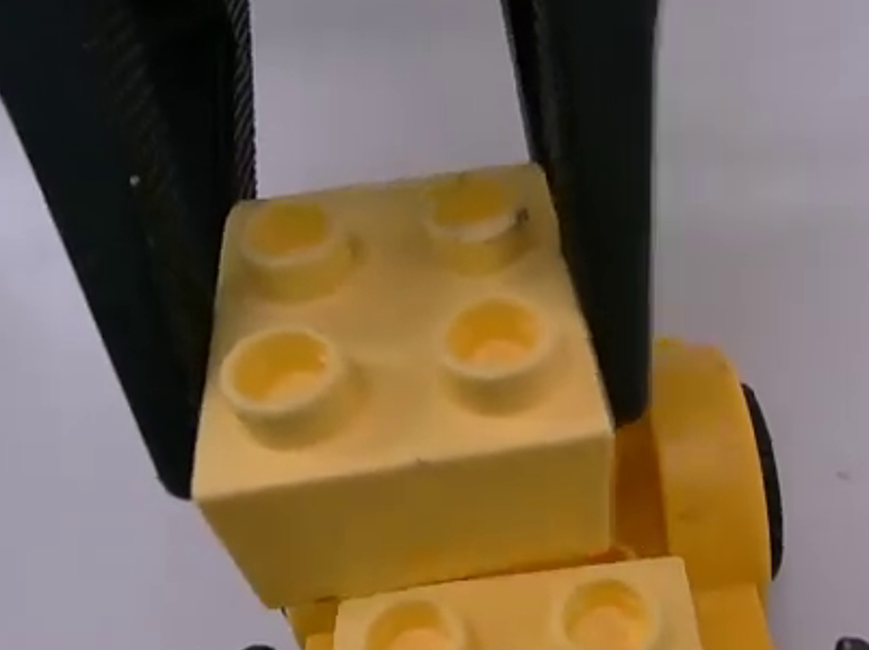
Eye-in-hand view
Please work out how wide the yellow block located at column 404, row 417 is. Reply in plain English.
My estimate is 3.2 centimetres.
